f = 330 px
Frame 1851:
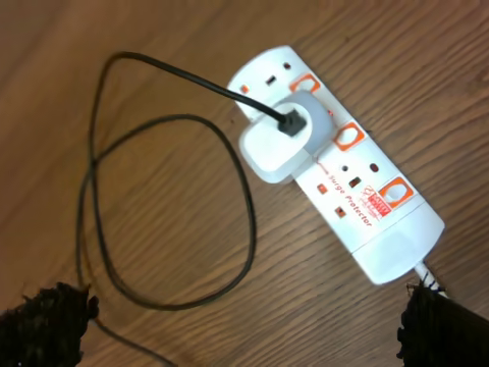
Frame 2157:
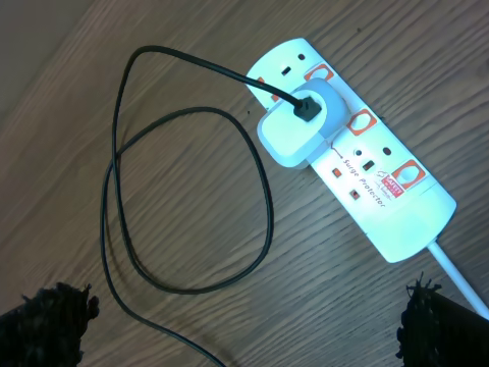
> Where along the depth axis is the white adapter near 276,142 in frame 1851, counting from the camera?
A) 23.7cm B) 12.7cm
A) 23.7cm
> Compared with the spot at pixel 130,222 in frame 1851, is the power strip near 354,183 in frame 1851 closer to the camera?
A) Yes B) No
A) Yes
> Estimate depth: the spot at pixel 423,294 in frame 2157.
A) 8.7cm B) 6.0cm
A) 8.7cm
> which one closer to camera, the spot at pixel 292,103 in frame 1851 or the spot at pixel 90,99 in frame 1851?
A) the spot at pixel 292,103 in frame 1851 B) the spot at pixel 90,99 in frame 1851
A) the spot at pixel 292,103 in frame 1851
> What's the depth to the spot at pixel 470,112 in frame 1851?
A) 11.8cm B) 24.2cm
B) 24.2cm
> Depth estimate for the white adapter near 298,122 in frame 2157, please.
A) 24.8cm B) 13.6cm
A) 24.8cm
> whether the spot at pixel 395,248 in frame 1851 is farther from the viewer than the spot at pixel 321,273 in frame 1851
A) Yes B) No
B) No
